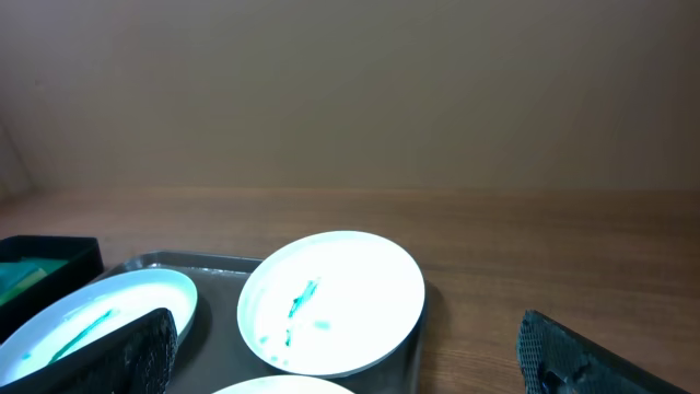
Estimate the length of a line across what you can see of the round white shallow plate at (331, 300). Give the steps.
True size ≈ 17.9 cm
Edges: (238, 304), (422, 304)
Size in pixels = 422 − 238 = 184 px
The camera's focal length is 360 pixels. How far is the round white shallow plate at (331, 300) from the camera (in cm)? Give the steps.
Distance from the camera = focal length × true size / size in pixels = 360 × 17.9 / 184 = 35.0 cm
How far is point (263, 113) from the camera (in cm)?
63.6
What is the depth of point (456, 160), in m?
0.59
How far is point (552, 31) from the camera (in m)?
0.48
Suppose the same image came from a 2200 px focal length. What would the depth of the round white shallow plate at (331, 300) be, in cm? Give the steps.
Distance from the camera = focal length × true size / size in pixels = 2200 × 17.9 / 184 = 214.0 cm
